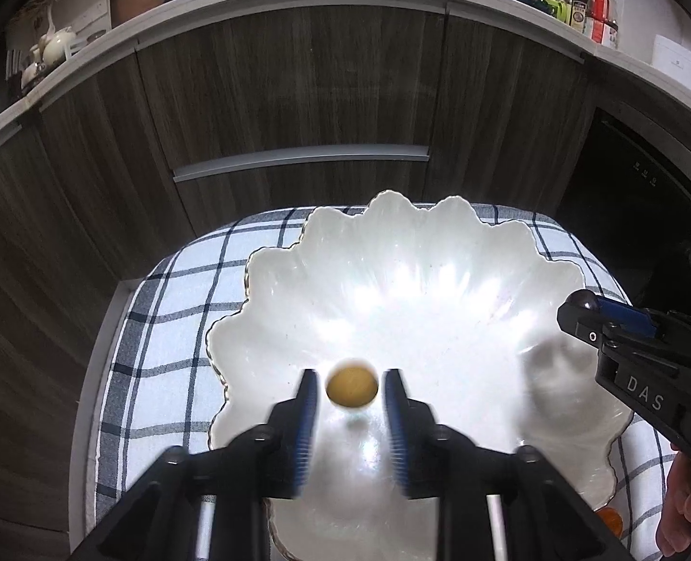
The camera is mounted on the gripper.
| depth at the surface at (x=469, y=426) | 173 mm |
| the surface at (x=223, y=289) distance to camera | 256 mm |
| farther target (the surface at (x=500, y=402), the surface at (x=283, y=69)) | the surface at (x=283, y=69) |
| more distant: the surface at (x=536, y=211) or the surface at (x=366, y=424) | the surface at (x=536, y=211) |
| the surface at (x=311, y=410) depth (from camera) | 91 mm |
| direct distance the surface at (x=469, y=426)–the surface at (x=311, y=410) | 140 mm |
